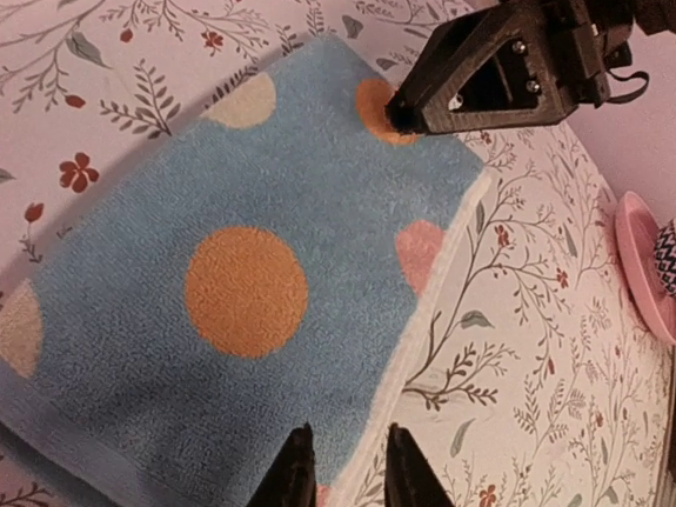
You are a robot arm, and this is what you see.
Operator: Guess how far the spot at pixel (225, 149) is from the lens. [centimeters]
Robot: 14.9 centimeters.
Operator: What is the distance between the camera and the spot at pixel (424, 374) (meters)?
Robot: 0.178 meters.
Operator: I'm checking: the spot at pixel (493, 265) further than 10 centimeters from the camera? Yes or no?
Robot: Yes.
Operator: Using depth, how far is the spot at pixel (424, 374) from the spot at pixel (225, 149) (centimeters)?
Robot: 13.1 centimeters.
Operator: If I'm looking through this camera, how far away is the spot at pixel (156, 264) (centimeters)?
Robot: 12.0 centimeters.
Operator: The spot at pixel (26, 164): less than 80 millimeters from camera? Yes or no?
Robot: No.
